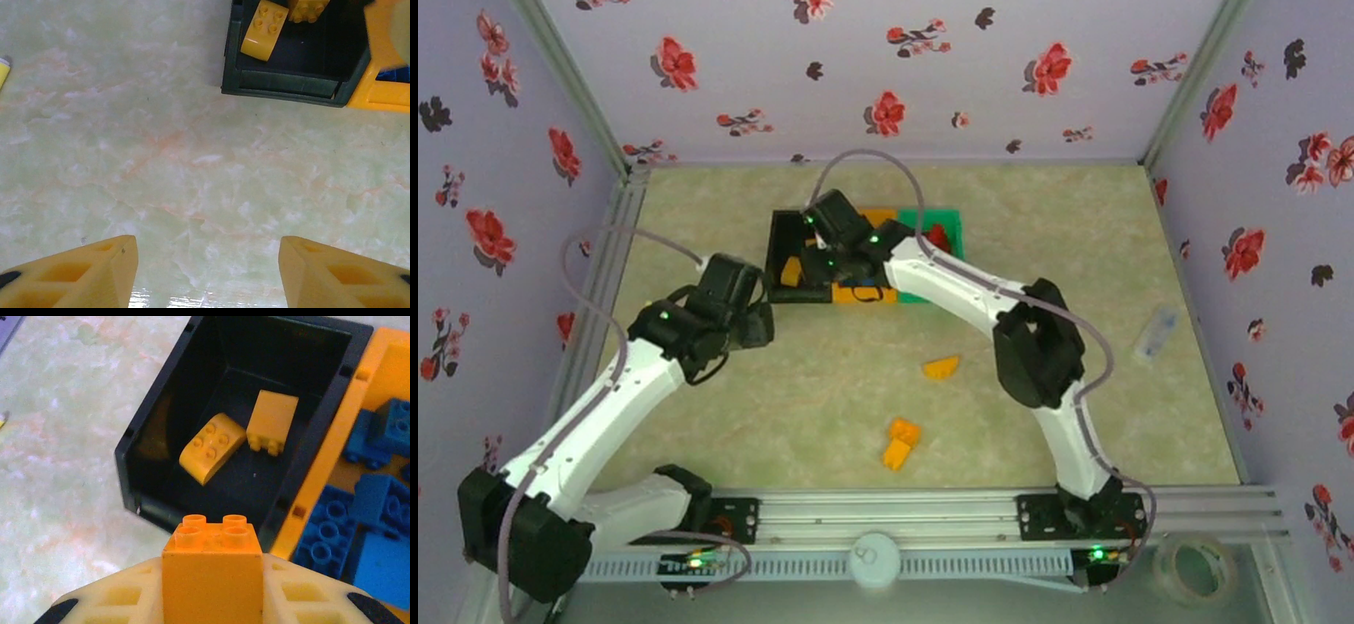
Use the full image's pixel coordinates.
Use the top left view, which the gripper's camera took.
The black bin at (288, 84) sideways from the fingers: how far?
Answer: 7.3 cm right.
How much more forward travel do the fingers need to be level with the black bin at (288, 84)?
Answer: 16.6 cm.
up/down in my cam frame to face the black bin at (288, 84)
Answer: Up.
